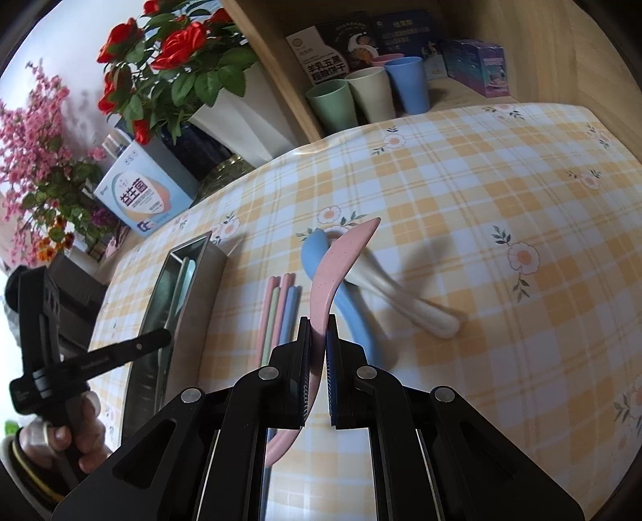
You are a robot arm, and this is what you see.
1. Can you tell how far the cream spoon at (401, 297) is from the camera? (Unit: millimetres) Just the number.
172
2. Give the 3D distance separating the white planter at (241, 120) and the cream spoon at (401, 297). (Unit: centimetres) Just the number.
33
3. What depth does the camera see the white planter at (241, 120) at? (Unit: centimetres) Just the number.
32
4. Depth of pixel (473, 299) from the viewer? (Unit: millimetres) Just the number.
149
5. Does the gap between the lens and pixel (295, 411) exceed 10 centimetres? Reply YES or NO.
NO
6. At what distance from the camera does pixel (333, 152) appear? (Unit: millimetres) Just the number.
321
